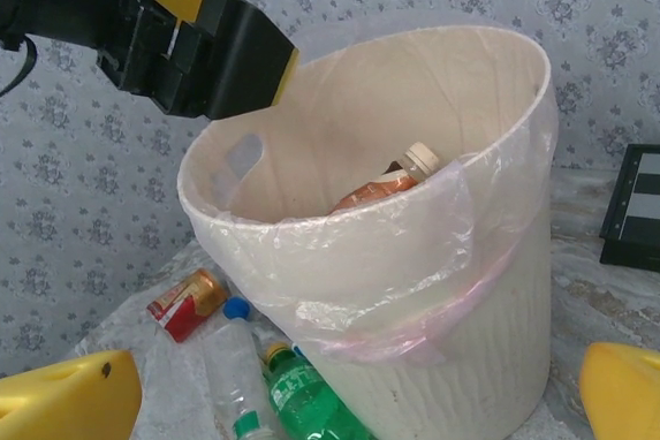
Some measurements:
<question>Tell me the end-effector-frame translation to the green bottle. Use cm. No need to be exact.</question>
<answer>Left 2 centimetres / down 28 centimetres / forward 19 centimetres.</answer>
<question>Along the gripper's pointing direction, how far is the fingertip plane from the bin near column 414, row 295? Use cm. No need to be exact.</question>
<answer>12 centimetres.</answer>
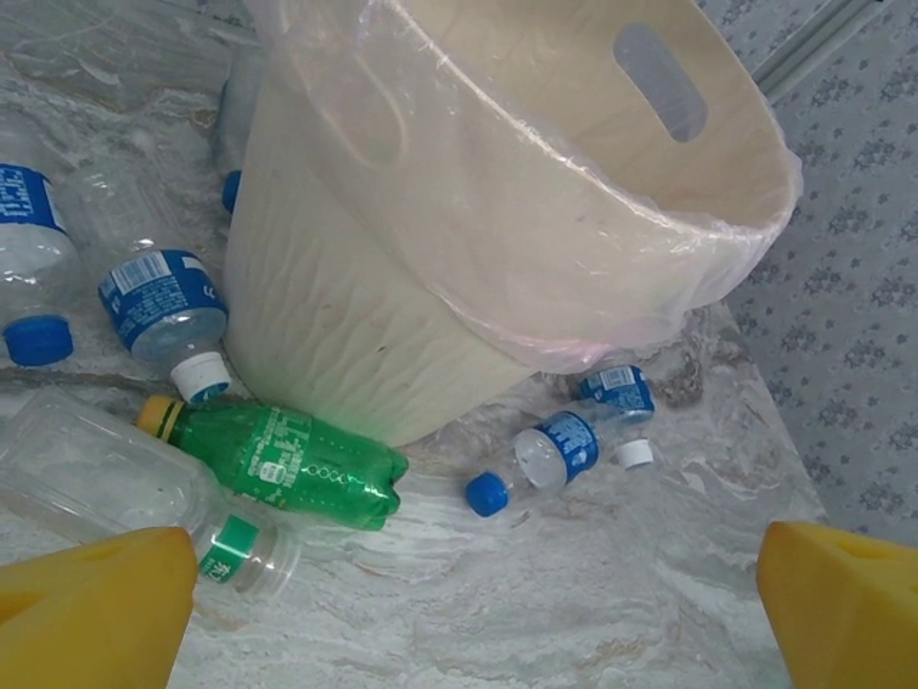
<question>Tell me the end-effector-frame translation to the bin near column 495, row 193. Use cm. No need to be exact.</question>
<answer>Right 1 centimetre / up 4 centimetres / forward 12 centimetres.</answer>
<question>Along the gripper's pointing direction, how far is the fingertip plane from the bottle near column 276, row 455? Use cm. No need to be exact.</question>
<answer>20 centimetres.</answer>
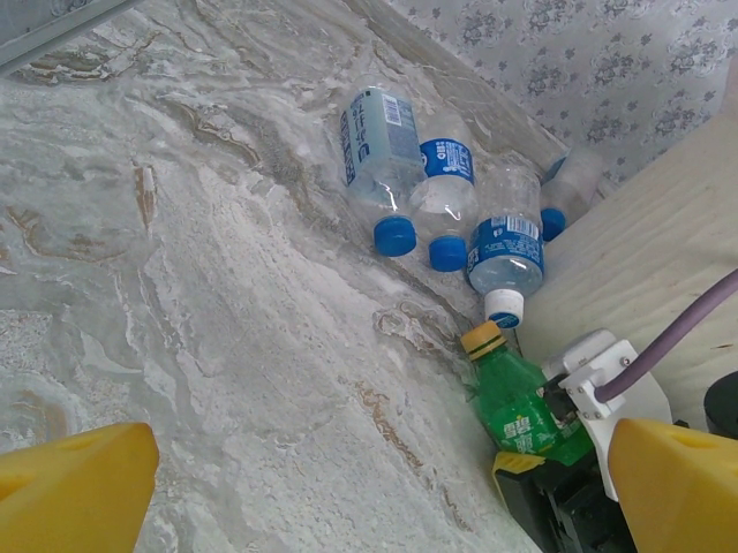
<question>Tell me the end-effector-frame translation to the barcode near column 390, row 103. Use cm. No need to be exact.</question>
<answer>Right 1 centimetre / up 4 centimetres / forward 34 centimetres.</answer>
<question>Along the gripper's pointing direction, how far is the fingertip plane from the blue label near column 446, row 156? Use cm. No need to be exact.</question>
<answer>33 centimetres.</answer>
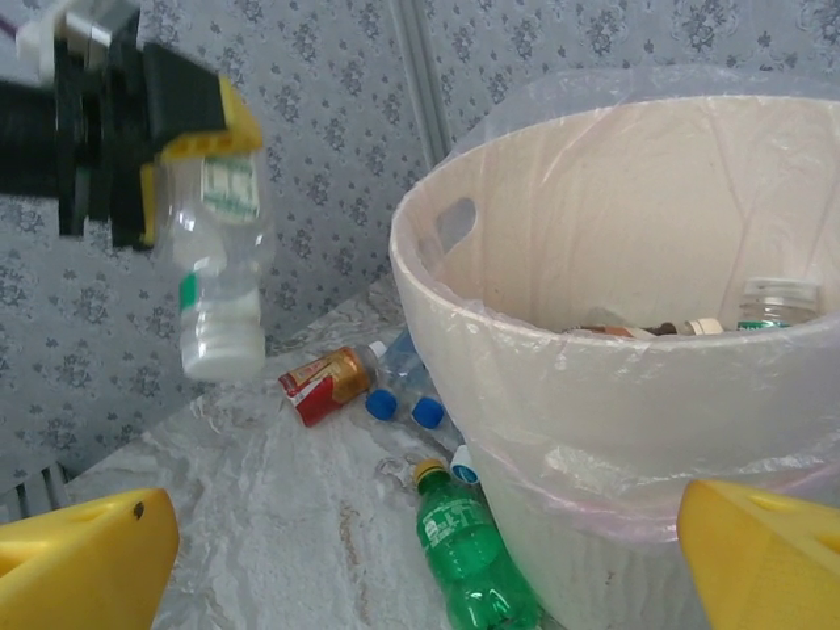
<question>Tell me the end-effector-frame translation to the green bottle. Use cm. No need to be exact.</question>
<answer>Right 5 centimetres / down 25 centimetres / forward 17 centimetres.</answer>
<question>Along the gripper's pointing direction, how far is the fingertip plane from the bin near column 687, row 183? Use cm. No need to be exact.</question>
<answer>30 centimetres.</answer>
